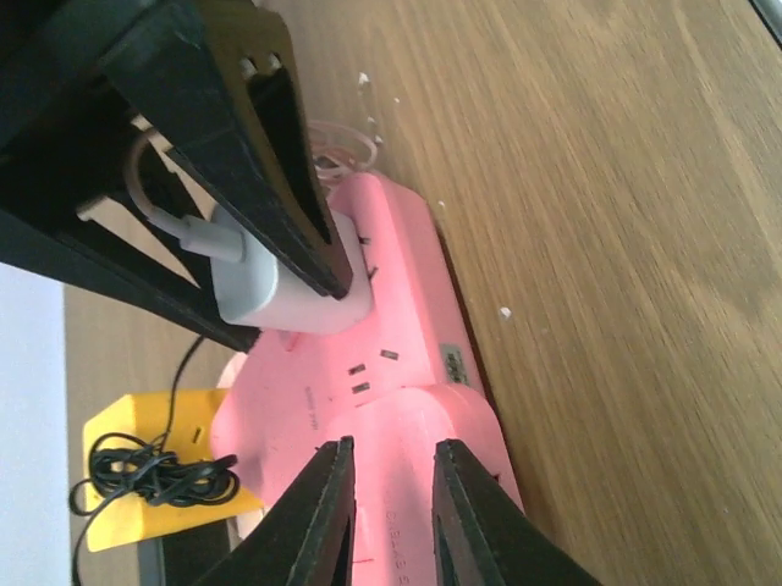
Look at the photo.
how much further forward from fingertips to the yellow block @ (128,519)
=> About 61 mm, forward only.
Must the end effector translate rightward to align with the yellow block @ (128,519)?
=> no
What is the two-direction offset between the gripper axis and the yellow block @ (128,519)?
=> Shift 104 mm to the left and 89 mm down.
